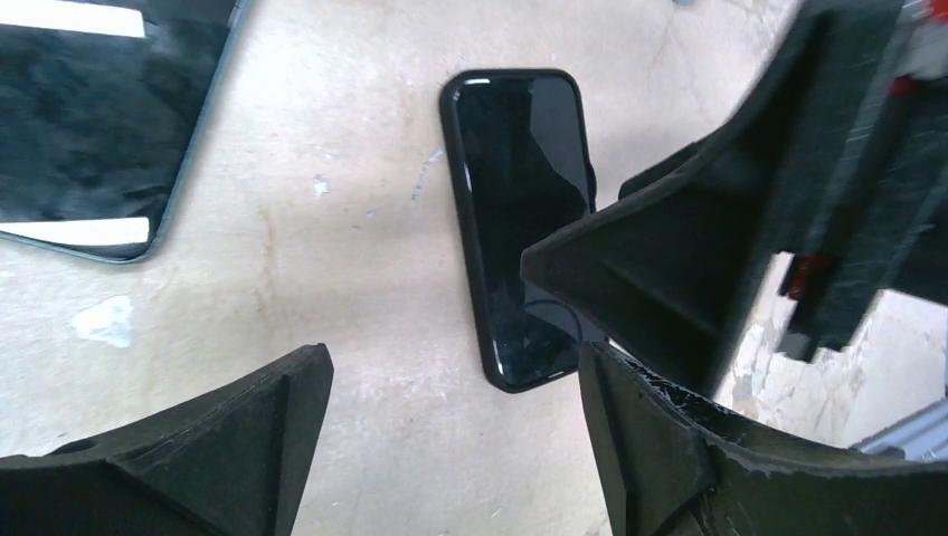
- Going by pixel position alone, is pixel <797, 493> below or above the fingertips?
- below
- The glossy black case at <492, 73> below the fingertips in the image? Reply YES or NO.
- NO
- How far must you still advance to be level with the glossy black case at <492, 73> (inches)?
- about 5 in
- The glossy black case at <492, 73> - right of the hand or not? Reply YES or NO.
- YES
